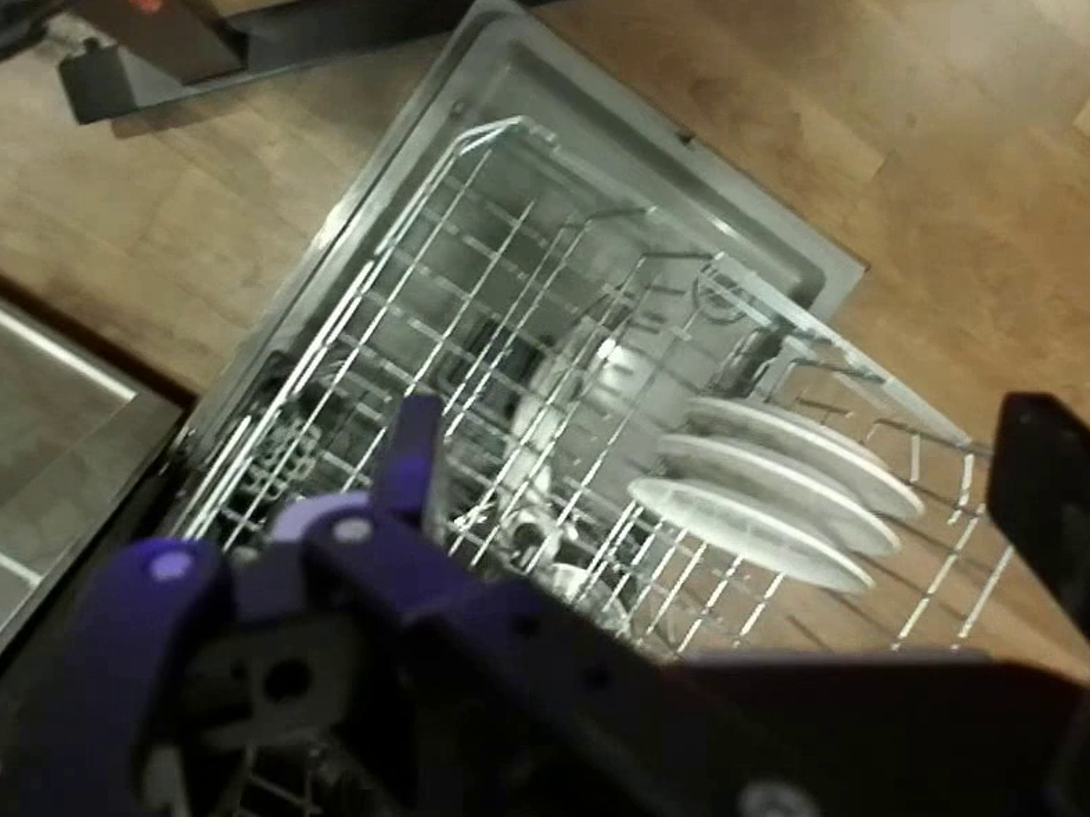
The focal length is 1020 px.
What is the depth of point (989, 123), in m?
1.524
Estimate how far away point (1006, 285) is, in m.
1.559
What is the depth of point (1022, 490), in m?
0.151
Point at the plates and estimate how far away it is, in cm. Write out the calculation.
Position in the image: (749, 532)
Endpoints: (634, 482), (872, 580)
Size in the image = sqrt((872 - 634)**2 + (580 - 482)**2) = 257 px
Physical size ~ 19.1 cm
Distance = focal length * physical size / size in the image = 1020 * 19.1 / 257 = 75.8 cm
